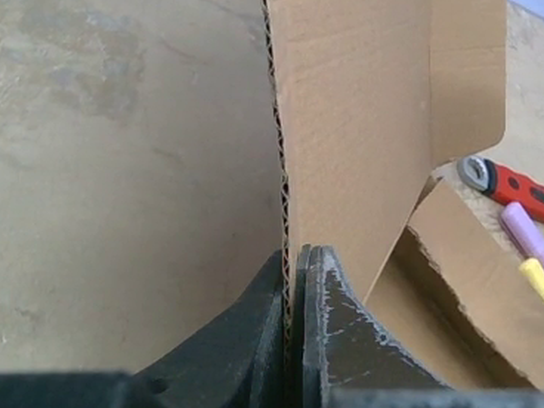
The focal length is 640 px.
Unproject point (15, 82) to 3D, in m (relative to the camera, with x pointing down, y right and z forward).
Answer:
(-0.064, -0.132, 0.341)

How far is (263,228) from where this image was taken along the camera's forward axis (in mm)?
387

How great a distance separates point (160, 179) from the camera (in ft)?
1.187

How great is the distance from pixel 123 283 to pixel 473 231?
21.2cm

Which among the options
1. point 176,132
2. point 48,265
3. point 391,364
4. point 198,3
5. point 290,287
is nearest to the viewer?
point 391,364

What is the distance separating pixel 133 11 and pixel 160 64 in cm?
4.1

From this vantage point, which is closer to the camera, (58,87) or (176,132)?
(58,87)

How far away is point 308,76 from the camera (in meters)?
0.161

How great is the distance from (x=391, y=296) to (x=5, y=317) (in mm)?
213

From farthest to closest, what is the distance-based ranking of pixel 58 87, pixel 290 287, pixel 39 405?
pixel 58 87 > pixel 290 287 > pixel 39 405

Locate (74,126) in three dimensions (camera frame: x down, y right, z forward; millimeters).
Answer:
(-42, -104, 348)

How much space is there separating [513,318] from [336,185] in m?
0.246

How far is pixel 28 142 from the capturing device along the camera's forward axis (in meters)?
0.330

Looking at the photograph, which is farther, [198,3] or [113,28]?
[198,3]

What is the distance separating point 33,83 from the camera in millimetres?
345

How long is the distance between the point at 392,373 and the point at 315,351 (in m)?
0.013

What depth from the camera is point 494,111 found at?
0.397 metres

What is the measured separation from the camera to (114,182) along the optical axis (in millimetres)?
346

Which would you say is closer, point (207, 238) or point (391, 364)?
point (391, 364)

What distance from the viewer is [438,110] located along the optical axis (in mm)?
381

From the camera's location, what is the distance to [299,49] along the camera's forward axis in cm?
15.4

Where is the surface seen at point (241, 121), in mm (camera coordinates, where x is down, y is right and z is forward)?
(-54, -19, 415)

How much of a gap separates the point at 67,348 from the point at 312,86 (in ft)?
0.631
